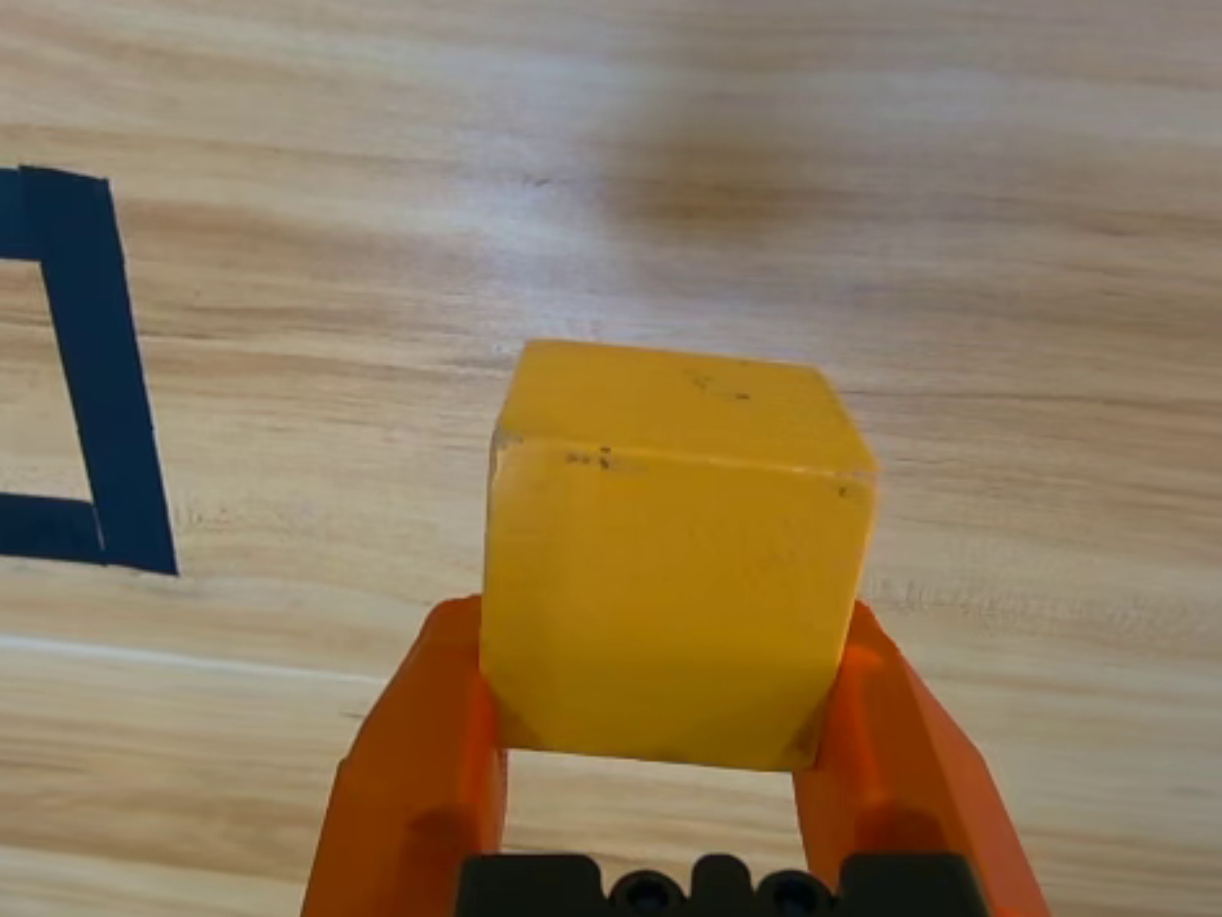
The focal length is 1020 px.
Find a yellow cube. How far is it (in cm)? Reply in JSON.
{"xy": [684, 501], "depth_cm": 11.3}
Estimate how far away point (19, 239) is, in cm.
22.6
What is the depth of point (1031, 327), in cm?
21.7
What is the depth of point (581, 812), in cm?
30.8
